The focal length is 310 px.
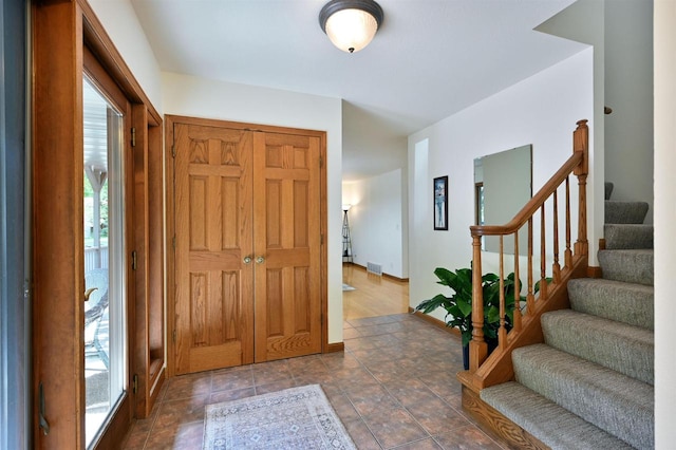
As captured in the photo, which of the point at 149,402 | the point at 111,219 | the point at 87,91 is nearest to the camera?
the point at 87,91

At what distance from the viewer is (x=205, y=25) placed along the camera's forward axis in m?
1.87

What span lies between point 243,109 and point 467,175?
7.72ft

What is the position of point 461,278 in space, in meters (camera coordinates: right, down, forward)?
(0.97, 0.42, 2.42)

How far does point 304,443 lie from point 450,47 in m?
2.65

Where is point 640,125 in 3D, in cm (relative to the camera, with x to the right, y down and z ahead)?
(272, -90, 276)

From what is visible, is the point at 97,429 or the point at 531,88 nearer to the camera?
the point at 97,429

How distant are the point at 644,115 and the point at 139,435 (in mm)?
4617

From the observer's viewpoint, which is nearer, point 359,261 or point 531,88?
point 531,88

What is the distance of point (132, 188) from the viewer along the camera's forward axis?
1949 mm

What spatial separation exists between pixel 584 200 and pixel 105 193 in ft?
9.99

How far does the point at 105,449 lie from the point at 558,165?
11.2ft

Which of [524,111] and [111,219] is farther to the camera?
[524,111]

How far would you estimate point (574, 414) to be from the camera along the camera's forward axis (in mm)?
1571

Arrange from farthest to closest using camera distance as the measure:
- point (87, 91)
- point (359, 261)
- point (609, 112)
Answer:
point (359, 261) > point (609, 112) > point (87, 91)

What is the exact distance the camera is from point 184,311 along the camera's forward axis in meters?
2.53

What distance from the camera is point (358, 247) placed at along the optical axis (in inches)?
354

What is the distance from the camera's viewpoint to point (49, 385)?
1.05 meters

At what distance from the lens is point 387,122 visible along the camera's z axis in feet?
12.2

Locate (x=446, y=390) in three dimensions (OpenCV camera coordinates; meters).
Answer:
(0.80, 1.22, 2.26)

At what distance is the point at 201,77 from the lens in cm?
256

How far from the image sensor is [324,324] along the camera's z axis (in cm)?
293

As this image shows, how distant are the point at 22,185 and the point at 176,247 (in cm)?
159
